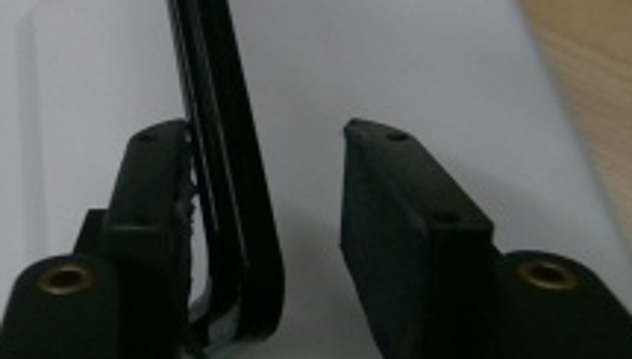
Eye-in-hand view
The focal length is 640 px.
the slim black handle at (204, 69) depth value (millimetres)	83
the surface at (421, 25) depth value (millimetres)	156
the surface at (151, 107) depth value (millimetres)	141
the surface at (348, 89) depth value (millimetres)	151
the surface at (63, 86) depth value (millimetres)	150
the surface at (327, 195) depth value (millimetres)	130
